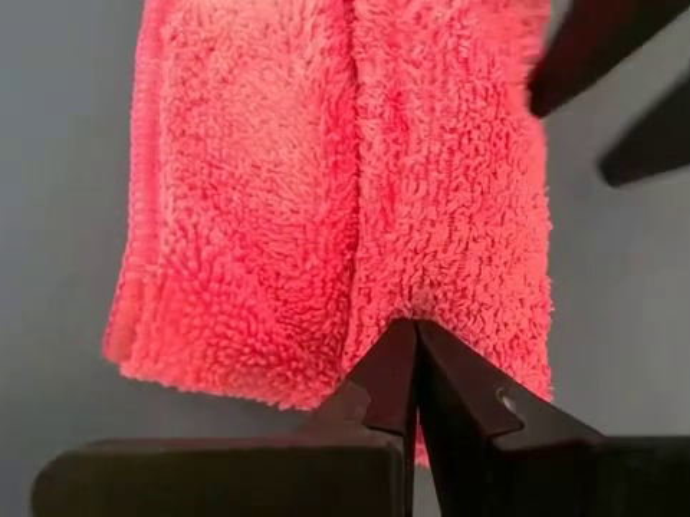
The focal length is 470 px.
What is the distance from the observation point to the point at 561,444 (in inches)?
1.55

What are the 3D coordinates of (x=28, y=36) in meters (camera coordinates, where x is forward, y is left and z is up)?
(0.116, 0.076, 0.054)

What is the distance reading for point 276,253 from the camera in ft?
0.346

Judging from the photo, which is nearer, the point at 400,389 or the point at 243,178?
the point at 400,389

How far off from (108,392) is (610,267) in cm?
16.1

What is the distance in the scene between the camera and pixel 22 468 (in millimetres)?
98

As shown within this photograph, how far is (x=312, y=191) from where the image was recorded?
10.9 cm

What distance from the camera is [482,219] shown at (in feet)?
0.353

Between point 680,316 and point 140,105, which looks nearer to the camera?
point 140,105

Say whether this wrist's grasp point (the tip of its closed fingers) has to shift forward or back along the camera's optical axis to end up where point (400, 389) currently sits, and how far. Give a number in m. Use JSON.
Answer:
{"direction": "back", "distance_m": 0.037}

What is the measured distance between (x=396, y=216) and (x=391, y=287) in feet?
0.054

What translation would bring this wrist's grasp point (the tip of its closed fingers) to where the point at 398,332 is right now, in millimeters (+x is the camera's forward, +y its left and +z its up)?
(-11, 5, 5)

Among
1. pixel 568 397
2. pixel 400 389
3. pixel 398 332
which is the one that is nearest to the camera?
pixel 400 389

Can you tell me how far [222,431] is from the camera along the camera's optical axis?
110 mm

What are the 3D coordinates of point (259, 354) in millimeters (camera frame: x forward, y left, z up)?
(102, 18, -21)

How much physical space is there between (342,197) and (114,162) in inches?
2.25

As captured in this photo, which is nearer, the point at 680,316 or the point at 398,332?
the point at 398,332

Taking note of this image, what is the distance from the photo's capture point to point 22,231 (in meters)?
0.107

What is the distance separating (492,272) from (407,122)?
4.0 centimetres

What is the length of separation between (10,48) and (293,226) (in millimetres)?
80

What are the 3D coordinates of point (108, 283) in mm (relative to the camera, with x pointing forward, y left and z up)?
(111, 55, -6)

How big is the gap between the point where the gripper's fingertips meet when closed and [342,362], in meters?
0.018

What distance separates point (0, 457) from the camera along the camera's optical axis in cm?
9.8

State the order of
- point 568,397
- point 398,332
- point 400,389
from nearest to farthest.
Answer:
1. point 400,389
2. point 398,332
3. point 568,397

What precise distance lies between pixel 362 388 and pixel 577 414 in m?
0.106

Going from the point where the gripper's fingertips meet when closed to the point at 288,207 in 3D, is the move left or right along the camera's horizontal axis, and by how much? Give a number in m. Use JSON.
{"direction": "left", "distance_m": 0.029}

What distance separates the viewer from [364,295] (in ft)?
0.338
